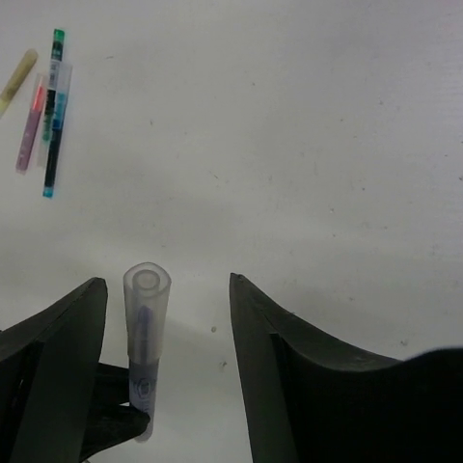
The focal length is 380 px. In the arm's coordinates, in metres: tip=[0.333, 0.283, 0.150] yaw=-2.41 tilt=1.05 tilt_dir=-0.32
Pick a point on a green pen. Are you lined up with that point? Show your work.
Green pen: pixel (58, 34)
Spot straight below the gripper: (300, 260)
Error right in the picture ≈ -0.245 m
Error up in the picture ≈ 0.219 m
Picture right, in the arm's axes = (cos(yaw), sin(yaw)) = (cos(-2.41), sin(-2.41)) = (-0.744, -0.668)
Picture up, in the arm's axes = (-sin(yaw), cos(yaw)) = (0.668, -0.744)
Move = error right × picture right + error up × picture up = -0.245 × (-0.744, -0.668) + 0.219 × (0.668, -0.744) = (0.329, 0.001) m
Target = tip + move = (0.333, 0.283) + (0.329, 0.001) = (0.662, 0.284) m
Length of the move = √(0.329² + 0.001²) = 0.329 m
Lined up (within 0.02 m)? 0.329 ≥ 0.02, so no
